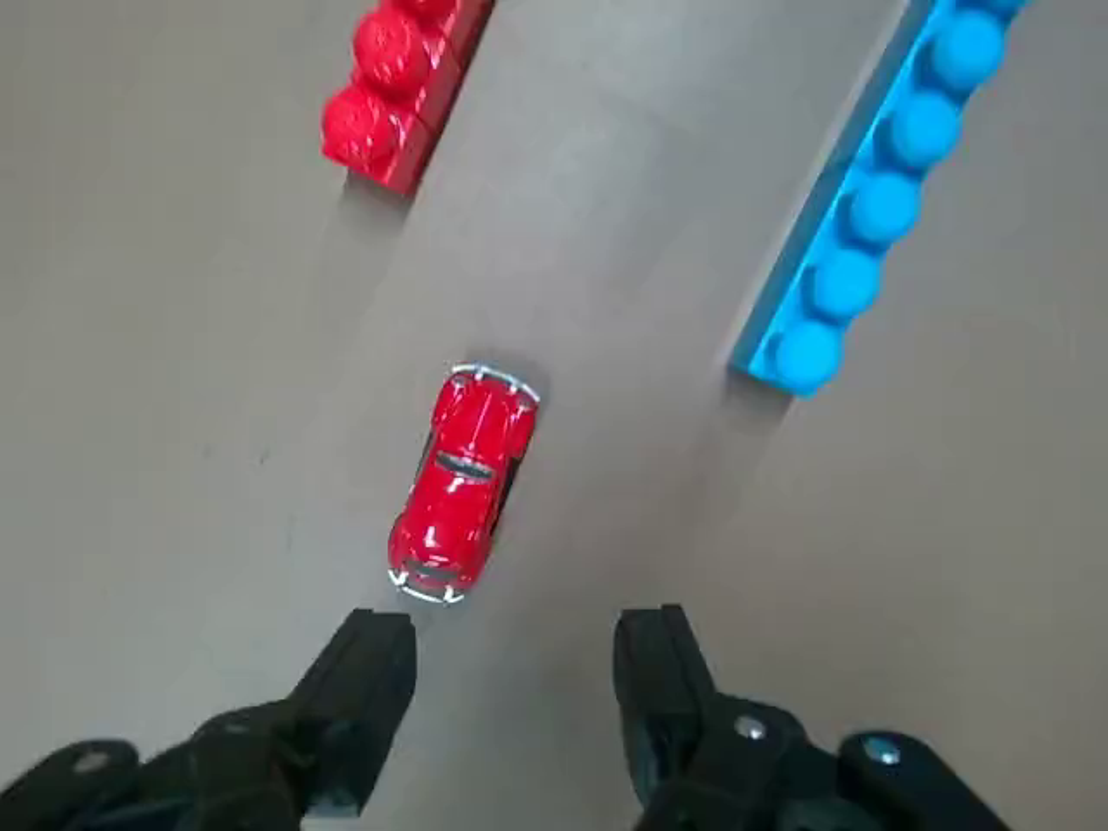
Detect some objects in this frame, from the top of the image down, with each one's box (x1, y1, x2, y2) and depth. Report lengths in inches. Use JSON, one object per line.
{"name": "blue toy brick", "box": [731, 0, 1025, 395], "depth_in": 9.9}
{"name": "red toy brick", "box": [353, 7, 461, 135], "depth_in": 10.1}
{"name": "red toy brick", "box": [322, 85, 433, 196], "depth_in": 10.3}
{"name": "red toy car", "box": [388, 364, 540, 604], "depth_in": 11.7}

